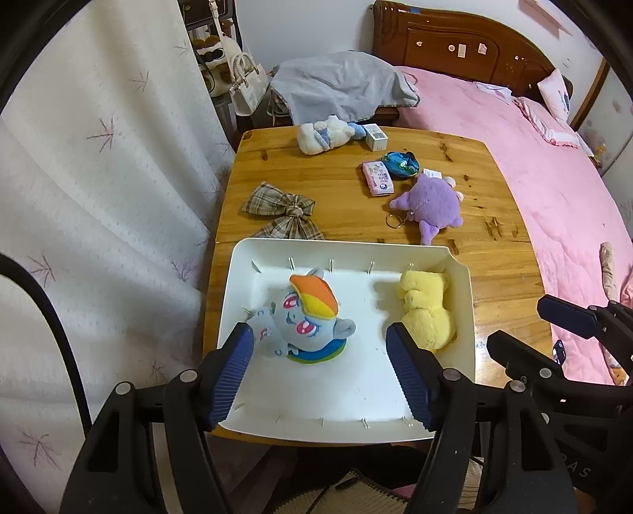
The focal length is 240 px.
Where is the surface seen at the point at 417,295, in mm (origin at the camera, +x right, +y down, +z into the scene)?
(132, 41, 299)

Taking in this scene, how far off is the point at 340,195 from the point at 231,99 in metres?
0.623

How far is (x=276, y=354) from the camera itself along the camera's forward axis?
313mm

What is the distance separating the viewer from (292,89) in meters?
0.678

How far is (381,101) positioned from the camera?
0.706 metres

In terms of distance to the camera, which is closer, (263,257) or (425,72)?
(263,257)

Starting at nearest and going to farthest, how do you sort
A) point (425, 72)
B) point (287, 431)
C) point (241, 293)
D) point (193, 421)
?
point (193, 421) < point (287, 431) < point (241, 293) < point (425, 72)

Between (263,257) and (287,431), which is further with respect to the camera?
(263,257)

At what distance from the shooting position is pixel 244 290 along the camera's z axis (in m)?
0.326

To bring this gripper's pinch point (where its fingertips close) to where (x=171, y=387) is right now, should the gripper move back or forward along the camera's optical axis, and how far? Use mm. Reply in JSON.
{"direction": "back", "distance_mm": 66}

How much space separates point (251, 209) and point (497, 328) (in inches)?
18.19

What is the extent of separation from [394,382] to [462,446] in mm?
283

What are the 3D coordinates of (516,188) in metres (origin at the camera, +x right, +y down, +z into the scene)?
(0.614, -0.235, 0.529)

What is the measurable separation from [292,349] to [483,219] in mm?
406

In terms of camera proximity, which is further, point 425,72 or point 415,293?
point 425,72

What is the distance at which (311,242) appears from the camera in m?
0.305

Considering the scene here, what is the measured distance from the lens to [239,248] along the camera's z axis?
0.314 meters

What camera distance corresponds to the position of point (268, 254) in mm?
339

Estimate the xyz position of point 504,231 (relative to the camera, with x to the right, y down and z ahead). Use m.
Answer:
(0.363, -0.064, 0.364)

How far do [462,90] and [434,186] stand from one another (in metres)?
0.747

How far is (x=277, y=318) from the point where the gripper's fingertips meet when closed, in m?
0.182

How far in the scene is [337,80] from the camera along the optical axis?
0.681 metres

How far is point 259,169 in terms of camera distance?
0.466 meters

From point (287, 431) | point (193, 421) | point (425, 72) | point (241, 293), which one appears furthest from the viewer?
point (425, 72)

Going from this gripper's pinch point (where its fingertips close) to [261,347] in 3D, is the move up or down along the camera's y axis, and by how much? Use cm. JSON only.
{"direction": "down", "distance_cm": 8.1}

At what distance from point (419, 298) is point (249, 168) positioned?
410mm

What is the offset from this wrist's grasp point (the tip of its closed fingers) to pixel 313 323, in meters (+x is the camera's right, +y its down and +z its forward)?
(-0.003, 0.034, 0.149)
